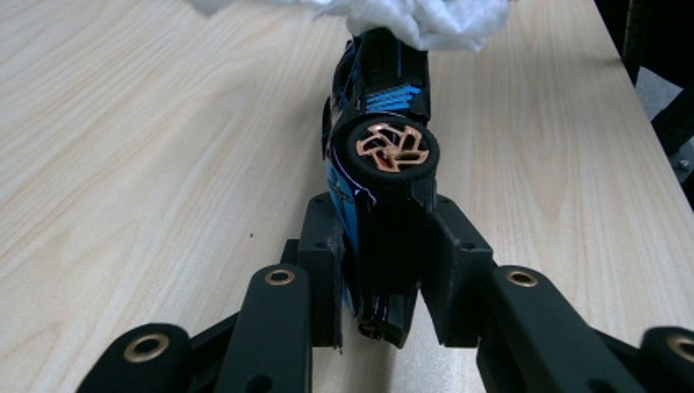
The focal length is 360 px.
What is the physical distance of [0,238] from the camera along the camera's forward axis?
13.2 cm

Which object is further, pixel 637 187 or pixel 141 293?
pixel 637 187

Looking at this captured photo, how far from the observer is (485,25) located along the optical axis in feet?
0.315

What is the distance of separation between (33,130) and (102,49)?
0.072 metres

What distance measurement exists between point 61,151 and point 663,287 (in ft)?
0.861

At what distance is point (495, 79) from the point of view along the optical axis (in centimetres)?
22.4

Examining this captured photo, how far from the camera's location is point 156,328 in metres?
0.058

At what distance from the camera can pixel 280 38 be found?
9.26 inches

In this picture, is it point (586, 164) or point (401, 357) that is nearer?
point (401, 357)

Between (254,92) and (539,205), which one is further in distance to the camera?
(254,92)

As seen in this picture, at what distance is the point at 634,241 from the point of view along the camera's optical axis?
15.3 centimetres

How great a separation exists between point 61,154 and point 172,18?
0.431 feet

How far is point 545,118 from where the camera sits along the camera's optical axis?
0.203m

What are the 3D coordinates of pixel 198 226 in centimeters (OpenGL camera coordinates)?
(-5.9, -1.2, -14.1)

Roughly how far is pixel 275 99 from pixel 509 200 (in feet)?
0.428

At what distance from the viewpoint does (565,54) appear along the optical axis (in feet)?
0.825

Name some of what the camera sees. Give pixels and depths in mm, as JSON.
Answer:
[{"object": "black-and-blue toy car", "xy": [380, 154], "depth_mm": 69}]

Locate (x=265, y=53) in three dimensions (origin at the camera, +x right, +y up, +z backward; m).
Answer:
(-0.051, 0.090, -0.223)
